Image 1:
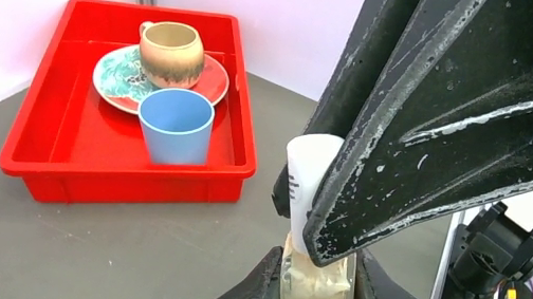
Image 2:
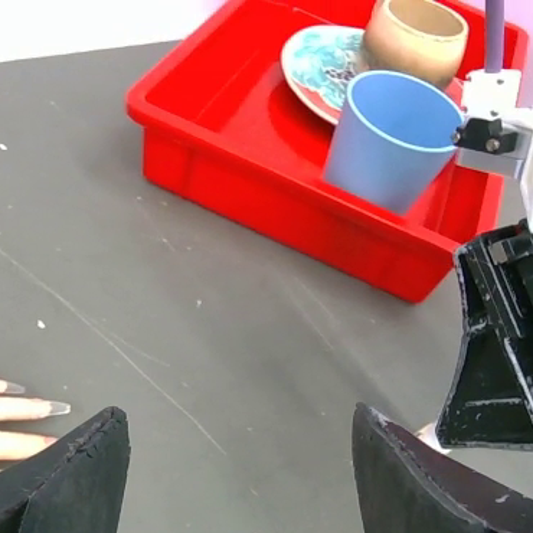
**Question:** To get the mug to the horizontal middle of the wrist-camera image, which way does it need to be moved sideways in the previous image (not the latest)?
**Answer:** right

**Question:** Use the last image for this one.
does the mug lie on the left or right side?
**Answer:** right

